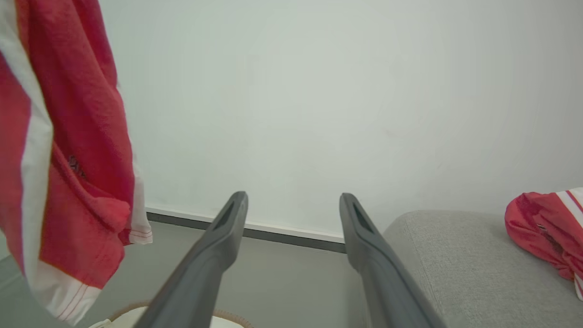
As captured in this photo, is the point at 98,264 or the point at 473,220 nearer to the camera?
the point at 98,264

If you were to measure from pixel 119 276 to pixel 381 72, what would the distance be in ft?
3.098

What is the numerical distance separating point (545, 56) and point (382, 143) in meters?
0.409

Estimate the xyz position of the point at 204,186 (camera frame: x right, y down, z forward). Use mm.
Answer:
(-311, 83, 836)

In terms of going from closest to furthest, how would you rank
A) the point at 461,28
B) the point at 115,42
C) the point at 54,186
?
the point at 54,186 < the point at 461,28 < the point at 115,42

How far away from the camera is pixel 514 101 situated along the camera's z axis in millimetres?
552

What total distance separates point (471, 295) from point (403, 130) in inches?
18.05

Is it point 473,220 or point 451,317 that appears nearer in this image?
point 451,317

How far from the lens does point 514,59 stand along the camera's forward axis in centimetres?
52.6

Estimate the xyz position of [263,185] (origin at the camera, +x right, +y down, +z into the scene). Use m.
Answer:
(-0.093, 0.073, 0.782)

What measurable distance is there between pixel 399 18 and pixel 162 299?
685 millimetres

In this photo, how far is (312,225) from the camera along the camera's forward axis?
0.797m

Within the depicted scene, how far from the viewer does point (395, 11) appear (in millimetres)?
553

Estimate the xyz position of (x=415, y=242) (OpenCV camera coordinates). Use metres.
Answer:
(0.212, 0.133, 0.380)

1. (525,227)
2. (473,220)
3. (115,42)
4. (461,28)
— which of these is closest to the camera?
(525,227)

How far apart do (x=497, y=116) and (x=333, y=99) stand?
1.365 feet

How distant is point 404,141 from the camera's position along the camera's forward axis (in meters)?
0.641

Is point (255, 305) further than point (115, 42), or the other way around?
point (115, 42)

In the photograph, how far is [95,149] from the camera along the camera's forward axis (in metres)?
0.200

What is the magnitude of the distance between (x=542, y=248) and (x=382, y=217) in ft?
1.505

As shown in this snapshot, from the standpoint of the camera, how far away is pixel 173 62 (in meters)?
0.709

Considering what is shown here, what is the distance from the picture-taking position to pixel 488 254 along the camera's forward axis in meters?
0.310

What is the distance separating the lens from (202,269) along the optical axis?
70mm
